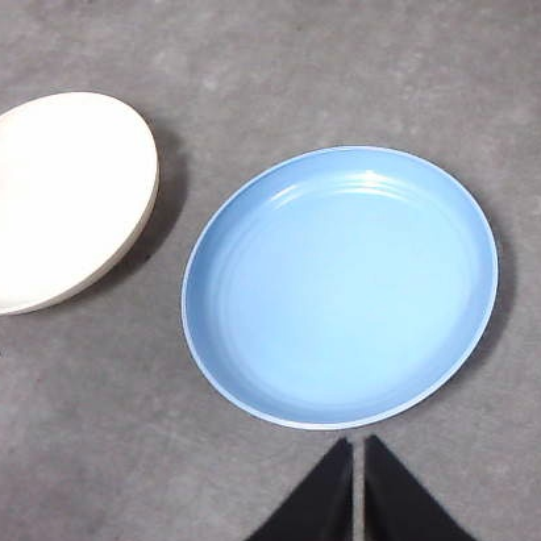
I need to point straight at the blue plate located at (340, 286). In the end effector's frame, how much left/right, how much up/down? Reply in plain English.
To center the blue plate located at (340, 286) on the tool axis, the gripper moves 1.0 centimeters to the left and 5.2 centimeters down.
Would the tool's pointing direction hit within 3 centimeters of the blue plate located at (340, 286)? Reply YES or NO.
NO
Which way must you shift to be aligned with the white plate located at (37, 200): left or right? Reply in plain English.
Aligning the TCP with the white plate located at (37, 200) requires a shift to the left.
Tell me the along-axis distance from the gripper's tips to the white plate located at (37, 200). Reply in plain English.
Measured along the approach axis, the fingertips are short of the white plate located at (37, 200) by 35.2 centimeters.
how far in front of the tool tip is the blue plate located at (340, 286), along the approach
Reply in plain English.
Along where the gripper points, the separation between its tips and the blue plate located at (340, 286) is 26.7 centimeters.
